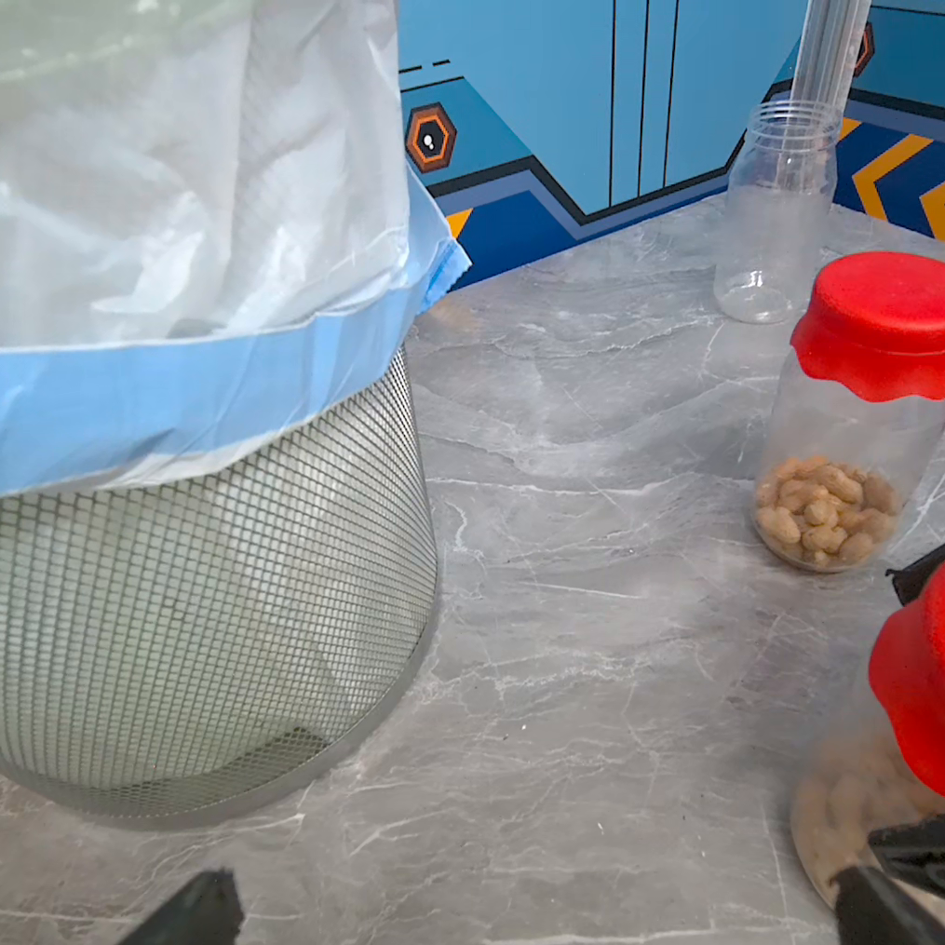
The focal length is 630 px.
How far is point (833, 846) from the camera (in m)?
0.214
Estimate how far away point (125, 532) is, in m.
0.153
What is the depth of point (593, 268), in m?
0.582
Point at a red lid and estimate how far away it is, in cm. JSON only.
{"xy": [886, 331], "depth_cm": 24.3}
